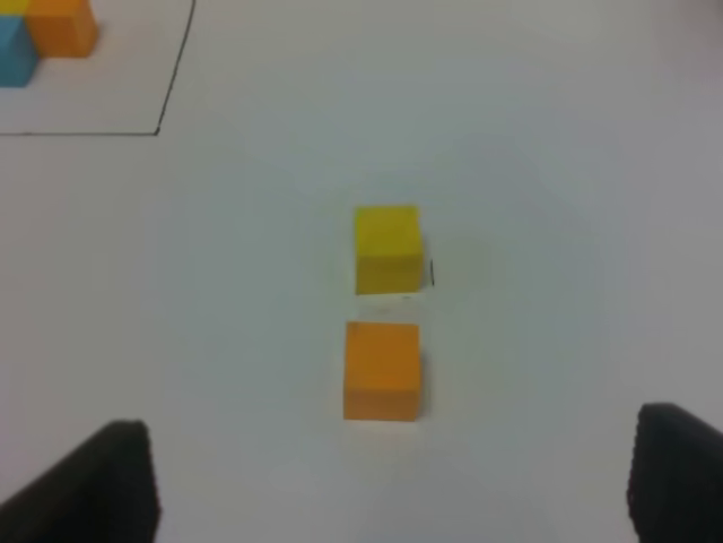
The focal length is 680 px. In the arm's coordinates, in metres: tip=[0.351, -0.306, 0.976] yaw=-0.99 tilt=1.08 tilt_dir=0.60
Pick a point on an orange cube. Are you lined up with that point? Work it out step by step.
Orange cube: pixel (382, 369)
Where the gripper would land if it went straight down: below the picture
Gap right in the picture ~ 0.002 m
Gap up in the picture ~ 0.135 m
Picture right, in the arm's axes = (cos(yaw), sin(yaw)) = (cos(-0.99), sin(-0.99)) = (0.549, -0.836)
Picture up, in the arm's axes = (-sin(yaw), cos(yaw)) = (0.836, 0.549)
Move = gap right * picture right + gap up * picture up = 0.002 * (0.549, -0.836) + 0.135 * (0.836, 0.549) = (0.114, 0.072) m
Goal = tip + move = (0.351, -0.306) + (0.114, 0.072) = (0.465, -0.234) m
Length of the move = sqrt(0.114**2 + 0.072**2) = 0.135 m
Lined up (within 0.02 m)? 0.135 >= 0.02, so no
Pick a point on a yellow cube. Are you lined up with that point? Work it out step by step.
Yellow cube: pixel (386, 248)
Where the gripper would land if it went straight down: below the picture
Gap right in the picture ~ 0.006 m
Gap up in the picture ~ 0.216 m
Picture right, in the arm's axes = (cos(yaw), sin(yaw)) = (cos(-0.99), sin(-0.99)) = (0.549, -0.836)
Picture up, in the arm's axes = (-sin(yaw), cos(yaw)) = (0.836, 0.549)
Move = gap right * picture right + gap up * picture up = 0.006 * (0.549, -0.836) + 0.216 * (0.836, 0.549) = (0.184, 0.114) m
Goal = tip + move = (0.351, -0.306) + (0.184, 0.114) = (0.535, -0.192) m
Length of the move = sqrt(0.184**2 + 0.114**2) = 0.216 m
Lined up (within 0.02 m)? 0.216 >= 0.02, so no
